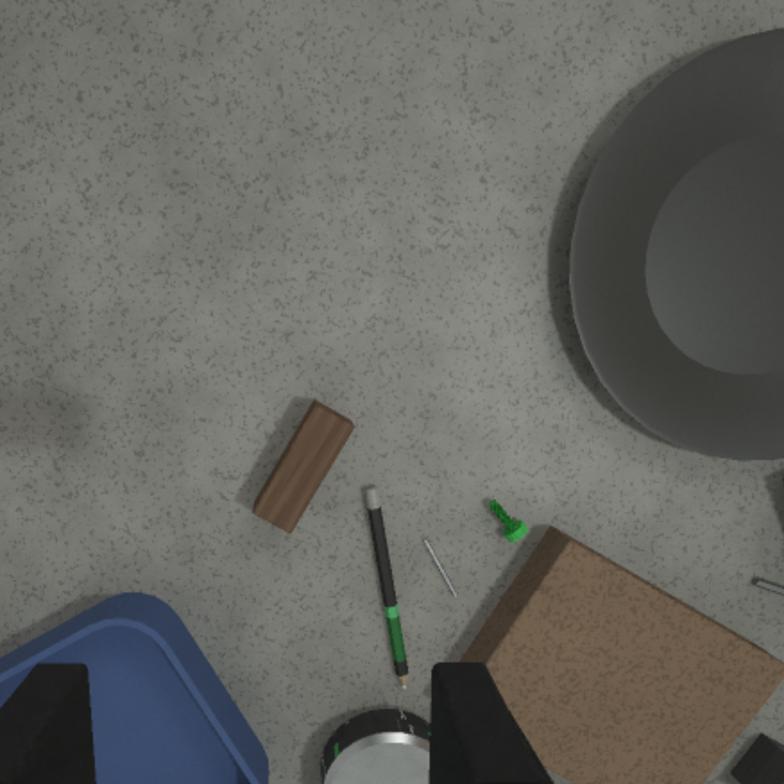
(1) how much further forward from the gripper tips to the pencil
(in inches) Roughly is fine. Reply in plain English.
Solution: The pencil is 11 in ahead.
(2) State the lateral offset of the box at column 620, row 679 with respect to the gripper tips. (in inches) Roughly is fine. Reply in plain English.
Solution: 8 in right, more or less.
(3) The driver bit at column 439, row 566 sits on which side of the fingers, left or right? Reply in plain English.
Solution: Right, judging by the image.
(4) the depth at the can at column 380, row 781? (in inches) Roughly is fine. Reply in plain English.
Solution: Looks like 16 in.
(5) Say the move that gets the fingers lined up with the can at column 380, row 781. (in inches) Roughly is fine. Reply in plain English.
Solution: 2 in right and 8 in down in the gripper's frame.
